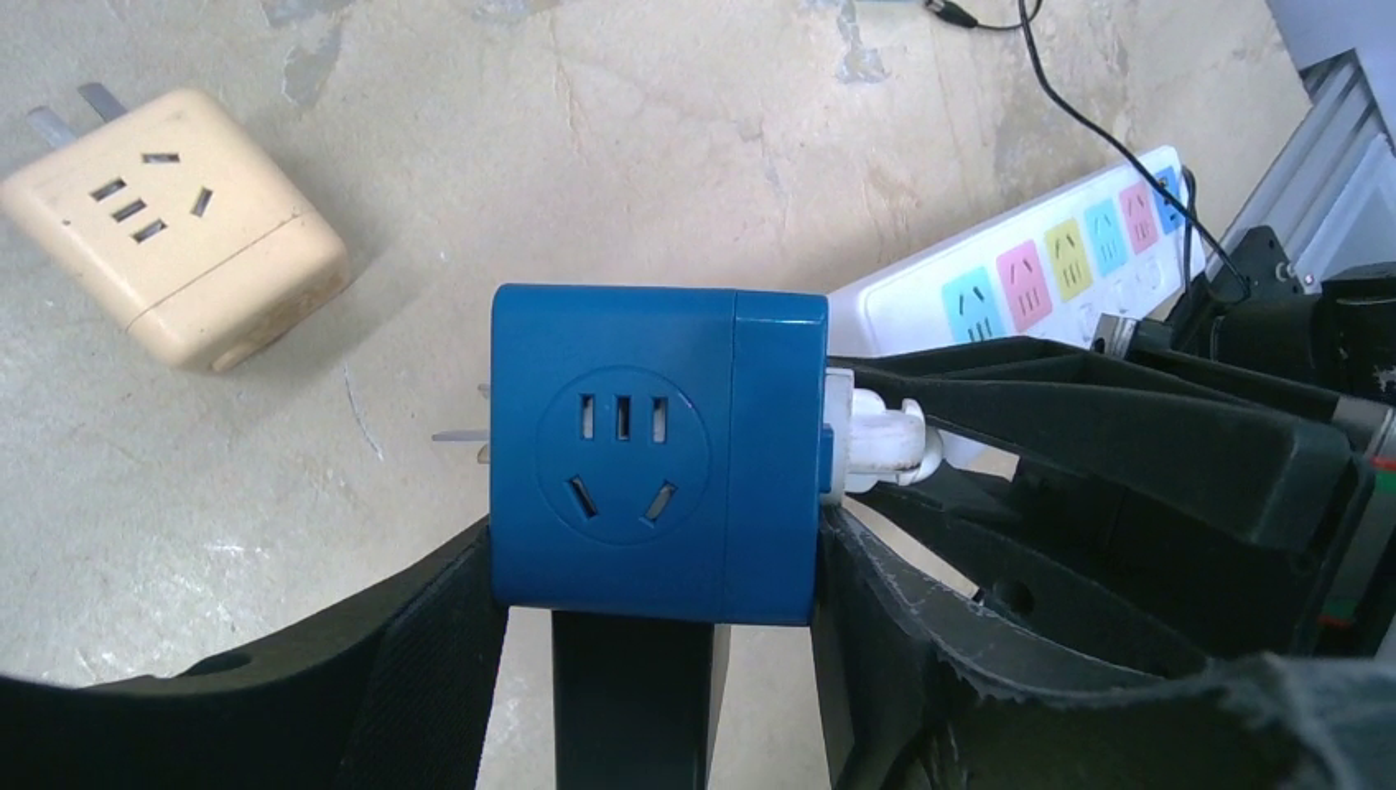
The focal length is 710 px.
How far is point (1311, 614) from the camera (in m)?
0.120
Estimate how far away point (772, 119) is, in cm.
32.7
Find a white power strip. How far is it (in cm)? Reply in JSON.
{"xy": [1074, 259], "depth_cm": 37.5}
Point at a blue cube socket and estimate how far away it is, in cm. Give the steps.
Position in the image: (656, 382)
Opposite edges: (655, 616), (663, 288)
Apparent size = √((663 − 655)² + (616 − 288)²) = 328 px
Actual size ≈ 5.6 cm
Depth = focal length × actual size ÷ apparent size = 710 × 5.6 ÷ 328 = 12.1 cm
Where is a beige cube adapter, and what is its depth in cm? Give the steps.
Position in the image: (167, 213)
Opposite edges: (93, 294), (249, 138)
Apparent size = √((249 − 93)² + (294 − 138)²) = 221 px
Actual size ≈ 5.6 cm
Depth = focal length × actual size ÷ apparent size = 710 × 5.6 ÷ 221 = 18.0 cm
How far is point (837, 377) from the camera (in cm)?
14.7
